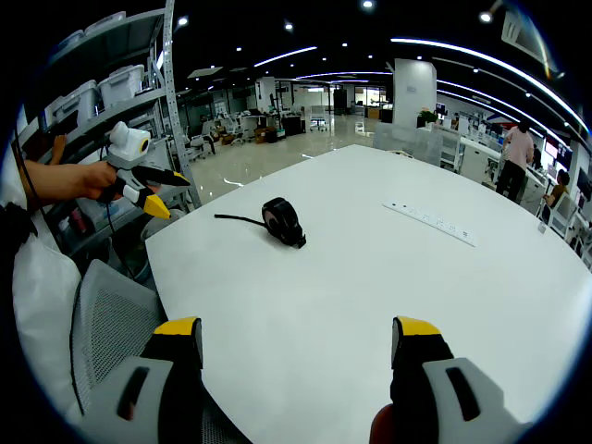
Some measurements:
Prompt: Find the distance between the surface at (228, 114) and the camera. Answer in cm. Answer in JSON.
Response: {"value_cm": 483.3}

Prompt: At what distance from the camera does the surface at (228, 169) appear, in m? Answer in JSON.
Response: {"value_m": 3.180}

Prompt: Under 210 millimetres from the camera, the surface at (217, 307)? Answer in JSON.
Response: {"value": false}

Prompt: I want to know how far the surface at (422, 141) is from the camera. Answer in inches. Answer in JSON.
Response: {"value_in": 35.5}

